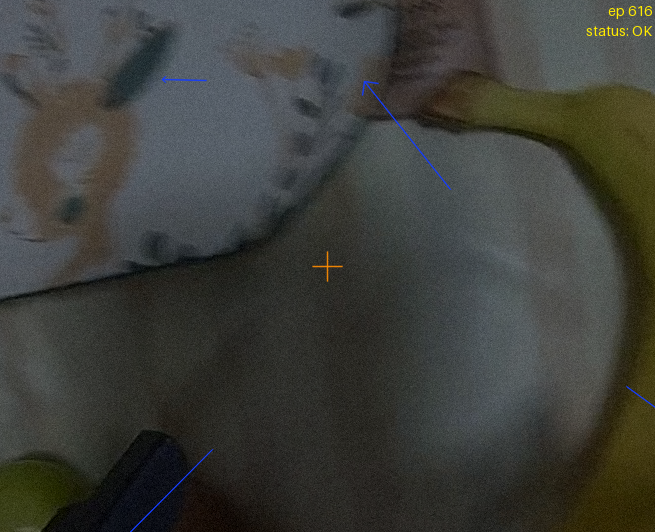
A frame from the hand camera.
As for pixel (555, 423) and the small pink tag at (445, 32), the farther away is the small pink tag at (445, 32).
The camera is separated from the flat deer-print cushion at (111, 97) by 22.3 centimeters.
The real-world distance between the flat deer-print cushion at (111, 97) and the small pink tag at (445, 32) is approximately 12.6 centimeters.
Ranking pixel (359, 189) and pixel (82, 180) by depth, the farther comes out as pixel (82, 180).
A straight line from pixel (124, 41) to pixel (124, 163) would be 5.2 centimeters long.
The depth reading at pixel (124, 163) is 21.5 centimeters.
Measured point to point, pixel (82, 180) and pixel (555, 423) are 18.3 centimeters apart.
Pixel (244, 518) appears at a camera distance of 19.6 centimeters.
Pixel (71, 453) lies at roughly 21.9 centimeters from the camera.
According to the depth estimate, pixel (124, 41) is 22.5 centimeters from the camera.
